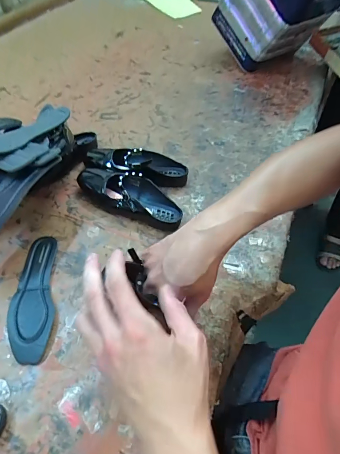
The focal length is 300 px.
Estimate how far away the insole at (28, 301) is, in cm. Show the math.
Edge pixels: (35, 239), (33, 365)
Real size across the line of sight ≈ 21.3 cm
Size in the image = √((35 - 33)² + (365 - 239)²) = 126 px
Depth = focal length · real size / size in the image = 300 · 21.3 / 126 = 50.7 cm
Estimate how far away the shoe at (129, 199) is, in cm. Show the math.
Edge pixels: (78, 175), (182, 215)
Real size across the line of sight ≈ 22.3 cm
Size in the image = √((182 - 78)² + (215 - 175)²) = 111 px
Depth = focal length · real size / size in the image = 300 · 22.3 / 111 = 60.3 cm
